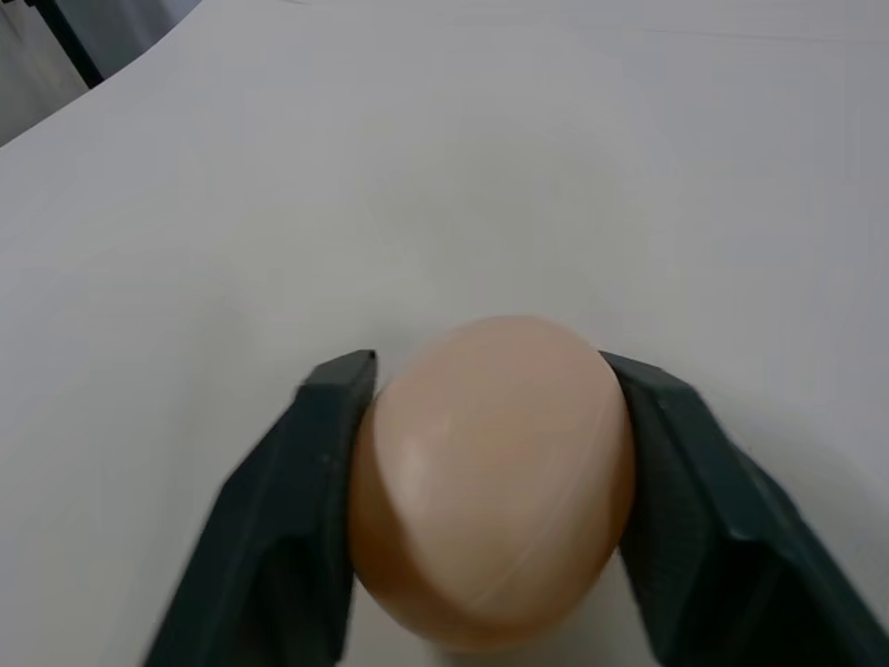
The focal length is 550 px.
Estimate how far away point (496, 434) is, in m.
0.069
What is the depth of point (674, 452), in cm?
6.6
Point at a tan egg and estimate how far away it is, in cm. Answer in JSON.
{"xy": [492, 496], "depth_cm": 6.5}
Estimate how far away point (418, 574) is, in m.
0.066
